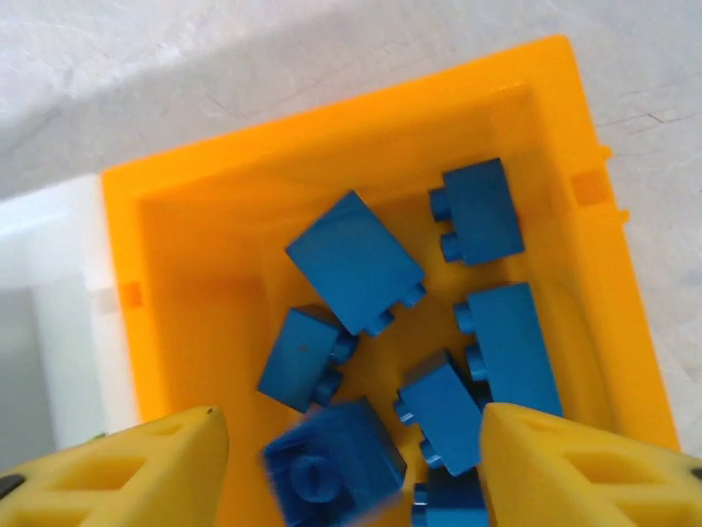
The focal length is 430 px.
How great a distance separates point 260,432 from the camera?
0.150m

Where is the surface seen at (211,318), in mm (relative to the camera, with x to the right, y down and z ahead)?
(-42, 17, 135)

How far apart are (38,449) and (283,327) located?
145 mm

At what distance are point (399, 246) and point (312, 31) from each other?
0.110m

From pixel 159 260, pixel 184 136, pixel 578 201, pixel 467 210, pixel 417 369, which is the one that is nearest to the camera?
pixel 578 201

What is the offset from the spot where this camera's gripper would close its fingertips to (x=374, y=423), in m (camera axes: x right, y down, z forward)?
(0.009, 0.022, 0.062)

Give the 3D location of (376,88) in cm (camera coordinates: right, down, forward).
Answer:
(1.3, -7.4, 17.9)

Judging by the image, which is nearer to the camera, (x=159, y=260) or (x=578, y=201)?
(x=578, y=201)

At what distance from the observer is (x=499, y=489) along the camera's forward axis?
8.4 cm

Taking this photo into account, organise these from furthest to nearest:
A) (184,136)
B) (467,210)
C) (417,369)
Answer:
(184,136), (417,369), (467,210)

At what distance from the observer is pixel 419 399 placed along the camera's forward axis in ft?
0.456

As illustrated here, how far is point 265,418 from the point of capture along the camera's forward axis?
0.156 meters

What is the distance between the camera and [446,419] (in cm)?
13.7

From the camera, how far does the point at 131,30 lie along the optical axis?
0.204 meters

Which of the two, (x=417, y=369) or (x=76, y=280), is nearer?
(x=417, y=369)

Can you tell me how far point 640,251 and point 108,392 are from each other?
18.1 centimetres

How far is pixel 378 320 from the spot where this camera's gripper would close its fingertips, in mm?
56

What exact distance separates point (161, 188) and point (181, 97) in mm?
109

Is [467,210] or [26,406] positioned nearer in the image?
[467,210]

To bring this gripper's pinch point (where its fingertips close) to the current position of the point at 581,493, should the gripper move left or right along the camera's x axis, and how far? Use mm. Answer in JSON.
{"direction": "right", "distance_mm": 30}

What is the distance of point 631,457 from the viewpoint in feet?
0.222

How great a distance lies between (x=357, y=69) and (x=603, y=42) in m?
0.095

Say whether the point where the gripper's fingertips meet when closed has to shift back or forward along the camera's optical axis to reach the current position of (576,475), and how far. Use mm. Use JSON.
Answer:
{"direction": "back", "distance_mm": 31}

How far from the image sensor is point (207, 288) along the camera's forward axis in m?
0.138

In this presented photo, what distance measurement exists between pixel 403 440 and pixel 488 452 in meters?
0.086

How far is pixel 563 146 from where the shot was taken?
9.3 centimetres

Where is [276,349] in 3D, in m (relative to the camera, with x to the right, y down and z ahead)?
(-0.024, 0.029, 0.149)
